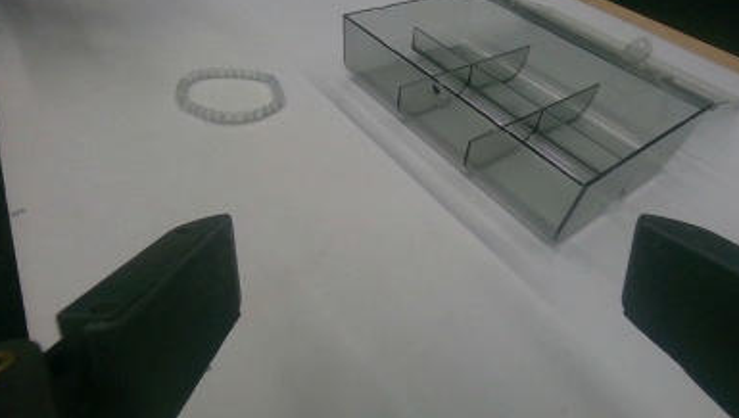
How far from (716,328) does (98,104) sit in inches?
11.84

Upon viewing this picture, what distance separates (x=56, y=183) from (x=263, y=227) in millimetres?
106

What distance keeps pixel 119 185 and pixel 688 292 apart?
229 mm

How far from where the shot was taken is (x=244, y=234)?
7.68 inches

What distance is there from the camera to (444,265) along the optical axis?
0.627 ft

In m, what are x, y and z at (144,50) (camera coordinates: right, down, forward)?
(-0.161, -0.114, 0.301)

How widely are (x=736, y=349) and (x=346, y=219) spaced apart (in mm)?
158

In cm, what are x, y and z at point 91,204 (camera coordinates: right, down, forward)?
(-13.1, -0.2, 20.1)

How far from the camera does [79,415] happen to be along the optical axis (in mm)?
55

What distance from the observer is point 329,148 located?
242 millimetres

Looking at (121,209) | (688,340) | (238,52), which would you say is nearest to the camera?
(688,340)

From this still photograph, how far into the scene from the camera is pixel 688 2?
60.58 inches

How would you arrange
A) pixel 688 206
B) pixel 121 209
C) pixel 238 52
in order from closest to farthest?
pixel 121 209
pixel 688 206
pixel 238 52

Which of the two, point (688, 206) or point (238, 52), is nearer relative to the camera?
point (688, 206)

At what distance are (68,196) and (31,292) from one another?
2.10 inches

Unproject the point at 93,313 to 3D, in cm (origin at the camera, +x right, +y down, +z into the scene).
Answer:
(-3.7, 1.4, 5.8)

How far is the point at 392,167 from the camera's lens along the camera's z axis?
235 millimetres

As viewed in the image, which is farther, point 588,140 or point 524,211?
point 588,140

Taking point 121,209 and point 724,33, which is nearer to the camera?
point 121,209

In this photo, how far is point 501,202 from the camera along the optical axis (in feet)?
0.721

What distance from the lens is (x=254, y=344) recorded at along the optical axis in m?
0.160

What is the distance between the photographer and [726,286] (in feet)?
0.219
